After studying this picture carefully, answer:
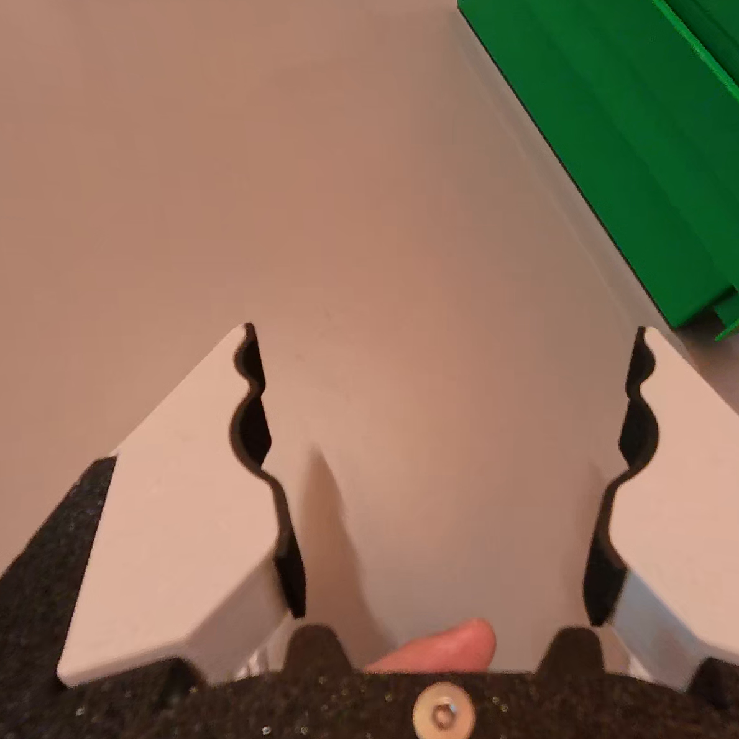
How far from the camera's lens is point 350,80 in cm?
30.3

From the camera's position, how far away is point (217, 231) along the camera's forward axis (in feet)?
0.853

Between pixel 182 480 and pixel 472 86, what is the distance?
304 millimetres

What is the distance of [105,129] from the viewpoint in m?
0.286

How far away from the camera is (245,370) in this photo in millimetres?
122

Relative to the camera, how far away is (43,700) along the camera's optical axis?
61 mm

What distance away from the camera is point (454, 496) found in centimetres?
20.4

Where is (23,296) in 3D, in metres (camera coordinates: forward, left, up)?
(0.246, 0.145, 0.031)

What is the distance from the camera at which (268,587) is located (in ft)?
0.233

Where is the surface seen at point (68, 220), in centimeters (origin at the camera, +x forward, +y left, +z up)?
(26.3, 13.6, 7.0)

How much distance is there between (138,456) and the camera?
0.094m

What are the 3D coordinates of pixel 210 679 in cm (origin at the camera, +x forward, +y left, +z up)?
(6.6, 1.9, -3.9)

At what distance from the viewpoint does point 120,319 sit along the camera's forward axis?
24.1 cm
